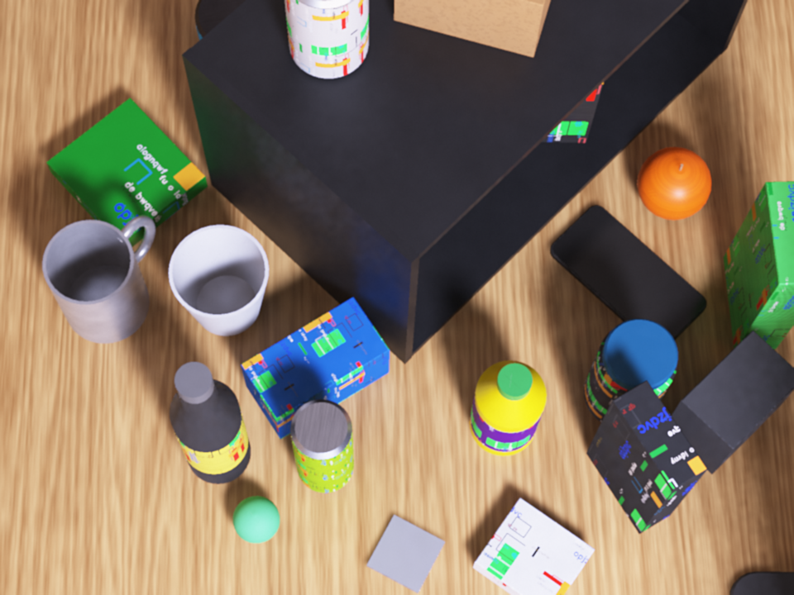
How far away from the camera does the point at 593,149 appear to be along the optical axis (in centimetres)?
160.7

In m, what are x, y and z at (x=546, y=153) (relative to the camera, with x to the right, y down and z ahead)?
(0.148, -0.143, 1.605)

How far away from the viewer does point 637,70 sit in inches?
64.50

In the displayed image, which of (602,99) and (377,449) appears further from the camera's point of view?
(602,99)

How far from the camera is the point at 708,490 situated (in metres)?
1.500

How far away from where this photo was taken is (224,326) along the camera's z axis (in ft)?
4.902

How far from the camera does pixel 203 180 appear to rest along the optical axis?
1.578 m

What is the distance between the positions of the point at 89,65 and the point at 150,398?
1.185 ft

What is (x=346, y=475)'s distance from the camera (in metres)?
1.464

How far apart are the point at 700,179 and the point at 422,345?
0.309m

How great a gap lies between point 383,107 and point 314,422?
0.898ft

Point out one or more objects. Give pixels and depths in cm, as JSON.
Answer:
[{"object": "box", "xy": [763, 267], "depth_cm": 142.5}]

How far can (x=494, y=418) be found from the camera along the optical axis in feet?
4.644

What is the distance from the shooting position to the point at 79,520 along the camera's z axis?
1.481 metres

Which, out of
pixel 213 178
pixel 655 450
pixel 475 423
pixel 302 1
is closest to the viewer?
pixel 302 1

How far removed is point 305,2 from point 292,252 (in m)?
0.369

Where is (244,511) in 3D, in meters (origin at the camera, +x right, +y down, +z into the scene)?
(-0.137, 0.191, 1.446)
